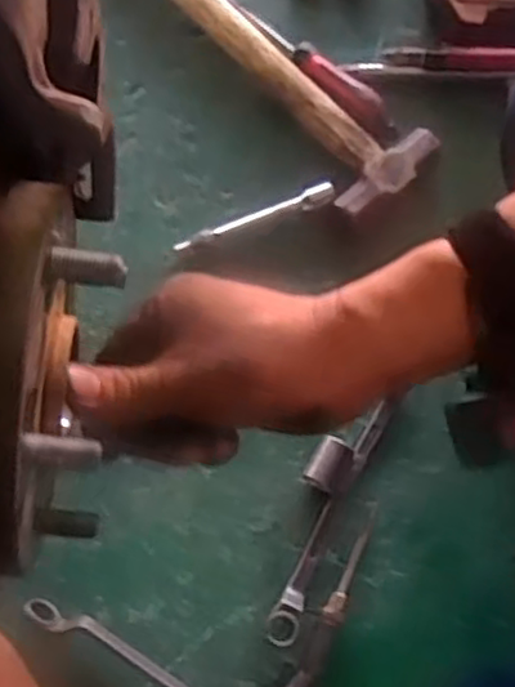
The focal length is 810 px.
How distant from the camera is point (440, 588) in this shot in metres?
0.644

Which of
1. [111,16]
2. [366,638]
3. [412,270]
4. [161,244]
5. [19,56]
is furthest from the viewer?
[111,16]

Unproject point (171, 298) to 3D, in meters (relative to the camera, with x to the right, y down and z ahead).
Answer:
(-0.037, -0.019, 0.348)

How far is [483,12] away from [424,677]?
21.71 inches

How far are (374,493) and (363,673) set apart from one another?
0.140 m

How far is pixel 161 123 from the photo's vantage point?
74.5cm

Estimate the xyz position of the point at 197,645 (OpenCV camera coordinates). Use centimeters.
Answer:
(-4.6, 23.5, 61.7)

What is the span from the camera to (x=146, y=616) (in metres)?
0.619

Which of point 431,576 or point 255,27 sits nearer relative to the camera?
point 431,576

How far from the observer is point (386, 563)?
0.647 metres

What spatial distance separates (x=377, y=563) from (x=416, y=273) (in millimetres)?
383

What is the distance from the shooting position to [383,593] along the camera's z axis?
2.093 ft

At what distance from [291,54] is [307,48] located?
15mm

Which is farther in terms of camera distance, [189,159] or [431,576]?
[189,159]

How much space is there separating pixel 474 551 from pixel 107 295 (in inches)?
14.42

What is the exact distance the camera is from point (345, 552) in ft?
2.116

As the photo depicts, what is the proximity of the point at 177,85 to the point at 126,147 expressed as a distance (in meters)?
0.078

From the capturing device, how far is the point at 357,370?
1.089 ft

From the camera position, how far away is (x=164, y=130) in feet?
2.442

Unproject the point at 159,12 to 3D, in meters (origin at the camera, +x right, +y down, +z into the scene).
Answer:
(-0.094, -0.312, 0.791)

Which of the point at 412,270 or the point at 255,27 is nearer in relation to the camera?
the point at 412,270

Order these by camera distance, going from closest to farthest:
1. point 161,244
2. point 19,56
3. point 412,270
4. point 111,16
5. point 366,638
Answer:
point 19,56 < point 412,270 < point 366,638 < point 161,244 < point 111,16

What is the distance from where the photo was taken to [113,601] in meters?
0.619
